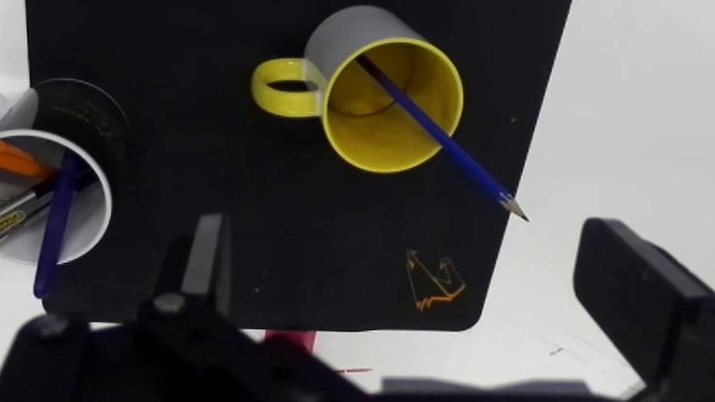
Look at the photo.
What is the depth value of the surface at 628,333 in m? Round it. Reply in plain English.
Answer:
The camera is 0.15 m from the surface at 628,333.
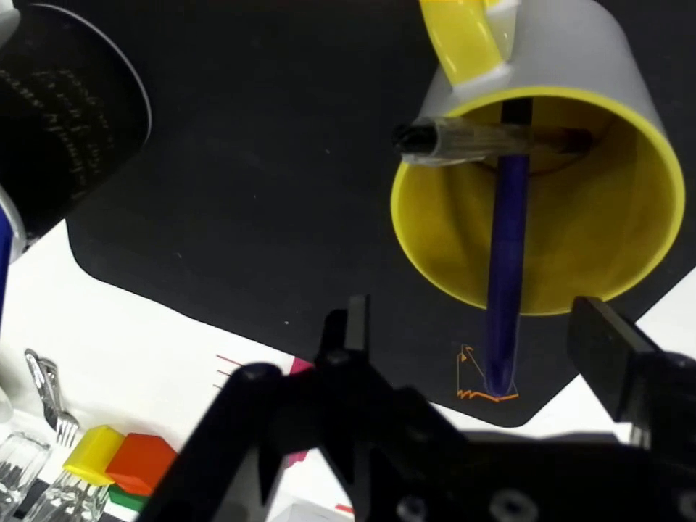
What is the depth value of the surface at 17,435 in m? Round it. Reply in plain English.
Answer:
The camera is 0.72 m from the surface at 17,435.
